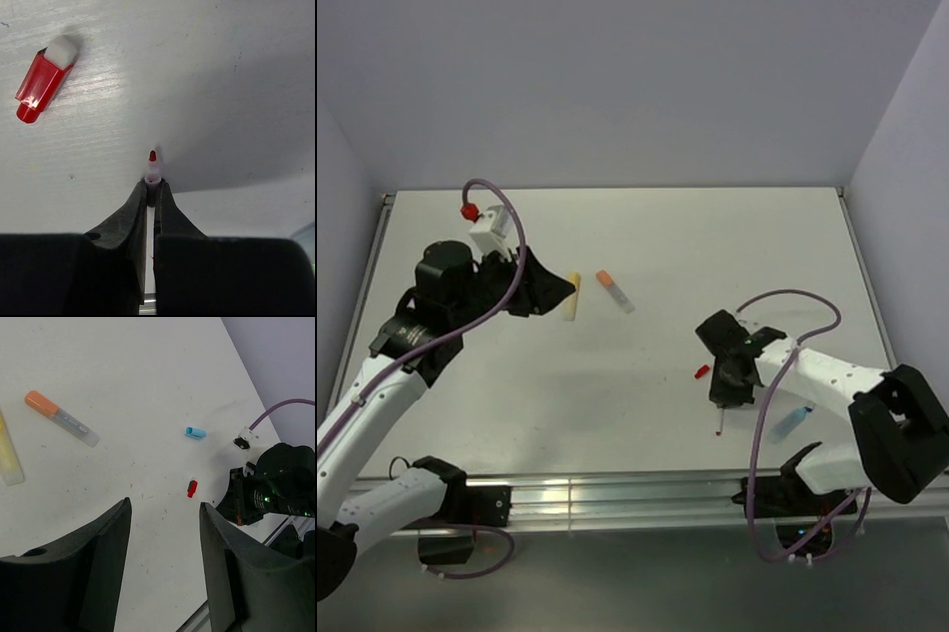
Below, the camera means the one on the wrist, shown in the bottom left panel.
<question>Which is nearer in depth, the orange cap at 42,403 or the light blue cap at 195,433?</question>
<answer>orange cap</answer>
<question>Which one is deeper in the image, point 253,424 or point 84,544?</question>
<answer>point 253,424</answer>
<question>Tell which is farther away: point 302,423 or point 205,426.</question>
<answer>point 302,423</answer>
